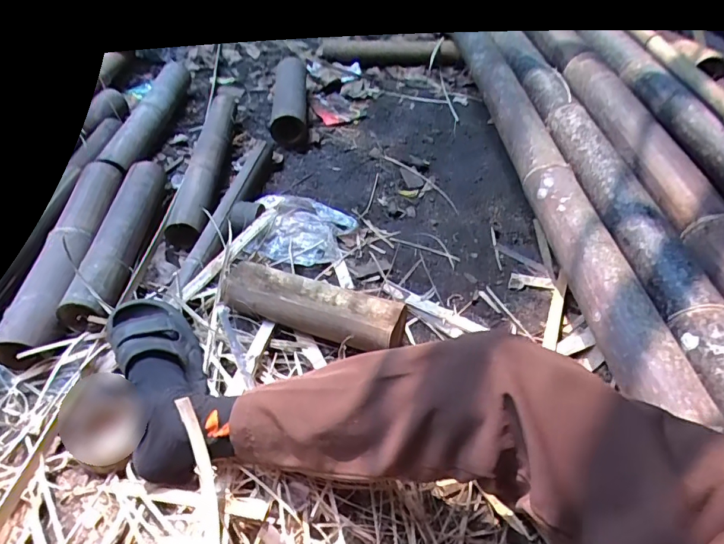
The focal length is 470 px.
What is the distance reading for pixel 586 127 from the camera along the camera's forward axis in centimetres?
94.8

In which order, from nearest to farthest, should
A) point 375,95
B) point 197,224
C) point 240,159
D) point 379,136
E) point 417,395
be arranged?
1. point 417,395
2. point 197,224
3. point 240,159
4. point 379,136
5. point 375,95

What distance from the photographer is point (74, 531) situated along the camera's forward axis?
0.57 meters

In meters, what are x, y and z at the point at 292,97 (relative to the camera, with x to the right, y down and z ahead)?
(-0.172, -0.434, 1.171)

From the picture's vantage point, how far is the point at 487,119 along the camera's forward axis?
3.950 ft

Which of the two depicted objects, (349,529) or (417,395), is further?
(349,529)

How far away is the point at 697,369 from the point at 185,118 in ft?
4.02

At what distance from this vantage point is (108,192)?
3.006 feet

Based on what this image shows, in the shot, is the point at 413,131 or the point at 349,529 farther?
the point at 413,131

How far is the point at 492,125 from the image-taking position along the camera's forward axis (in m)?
1.17

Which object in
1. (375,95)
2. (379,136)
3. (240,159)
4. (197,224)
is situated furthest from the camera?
(375,95)

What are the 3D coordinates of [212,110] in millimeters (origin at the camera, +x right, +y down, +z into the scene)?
(-354, -382, 1113)

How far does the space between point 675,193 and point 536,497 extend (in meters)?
0.64

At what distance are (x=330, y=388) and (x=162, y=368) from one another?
10.08 inches

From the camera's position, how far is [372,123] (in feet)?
3.96

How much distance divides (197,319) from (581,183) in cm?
70.7

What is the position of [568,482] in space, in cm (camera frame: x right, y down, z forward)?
(16.5, 16.8, 37.6)

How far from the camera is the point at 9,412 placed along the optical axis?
0.65 meters

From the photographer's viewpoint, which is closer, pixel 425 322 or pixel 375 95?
pixel 425 322

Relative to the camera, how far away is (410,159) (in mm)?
1104

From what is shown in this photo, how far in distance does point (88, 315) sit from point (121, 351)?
0.13 meters

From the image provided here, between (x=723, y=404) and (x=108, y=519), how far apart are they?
2.467ft

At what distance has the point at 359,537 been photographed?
1.800 feet
